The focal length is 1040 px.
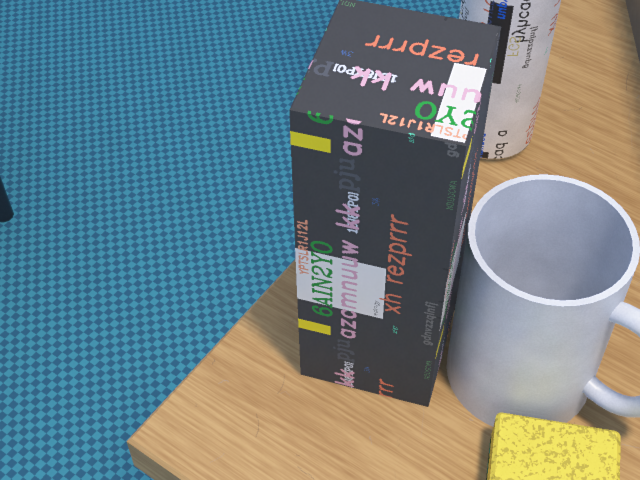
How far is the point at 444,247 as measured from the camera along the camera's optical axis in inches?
16.65

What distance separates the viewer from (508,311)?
443 mm

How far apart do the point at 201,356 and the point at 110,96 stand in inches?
21.16

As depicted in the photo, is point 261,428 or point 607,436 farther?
point 261,428

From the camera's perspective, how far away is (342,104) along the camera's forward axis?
15.31 inches

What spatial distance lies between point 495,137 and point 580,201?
0.14m

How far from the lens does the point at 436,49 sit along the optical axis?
40.8 centimetres

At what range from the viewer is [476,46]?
40.9 cm

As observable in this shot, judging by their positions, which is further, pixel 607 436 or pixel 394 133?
pixel 607 436

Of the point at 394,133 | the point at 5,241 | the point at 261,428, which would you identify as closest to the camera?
the point at 394,133

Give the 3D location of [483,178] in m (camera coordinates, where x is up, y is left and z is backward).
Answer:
(0.037, -0.098, -0.620)

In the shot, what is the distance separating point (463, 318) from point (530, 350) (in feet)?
0.12

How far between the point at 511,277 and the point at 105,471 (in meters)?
0.87

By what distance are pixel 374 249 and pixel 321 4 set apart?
146.9 cm

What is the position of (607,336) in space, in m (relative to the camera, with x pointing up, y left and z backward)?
(-0.044, -0.130, -0.468)

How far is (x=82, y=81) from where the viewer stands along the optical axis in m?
1.72

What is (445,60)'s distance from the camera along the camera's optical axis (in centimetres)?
40.4

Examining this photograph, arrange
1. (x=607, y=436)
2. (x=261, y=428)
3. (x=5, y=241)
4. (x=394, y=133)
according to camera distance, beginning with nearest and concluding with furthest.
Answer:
(x=394, y=133)
(x=607, y=436)
(x=261, y=428)
(x=5, y=241)

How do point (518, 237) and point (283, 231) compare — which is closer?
point (518, 237)

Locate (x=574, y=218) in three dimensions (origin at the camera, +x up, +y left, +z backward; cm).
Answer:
(1.0, -12.0, -48.7)

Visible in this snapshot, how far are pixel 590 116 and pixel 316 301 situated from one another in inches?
10.50

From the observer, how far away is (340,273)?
0.46 m

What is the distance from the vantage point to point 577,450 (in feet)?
1.57
